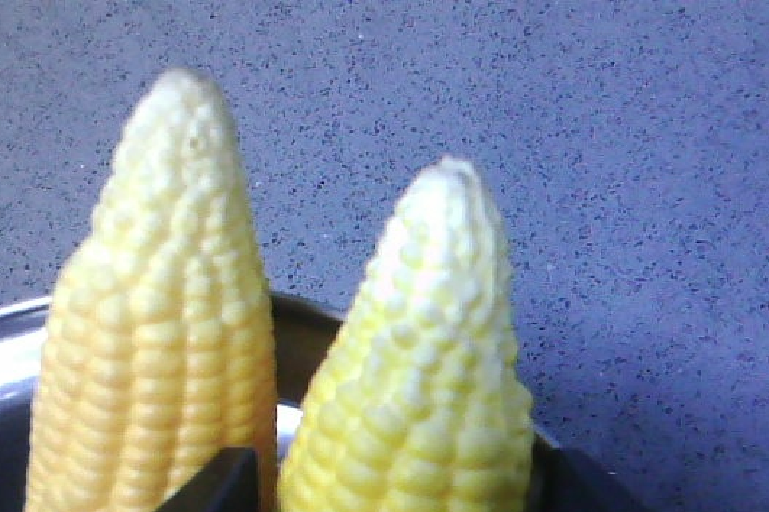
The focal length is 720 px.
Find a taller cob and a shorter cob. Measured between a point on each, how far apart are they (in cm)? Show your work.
Taller cob: pixel (146, 362), depth ≈ 10.9 cm
Shorter cob: pixel (413, 433), depth ≈ 9.6 cm
Gap in the image plane ≈ 4.1 cm
Depth gap = 10.9 − 9.6 = 1.3 cm
Total distance = √(gap in the image plane² + depth gap²) = √(4.1² + 1.3²) = 4.3 cm
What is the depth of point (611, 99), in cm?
34.1
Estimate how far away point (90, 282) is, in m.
0.11
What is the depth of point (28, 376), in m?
0.18
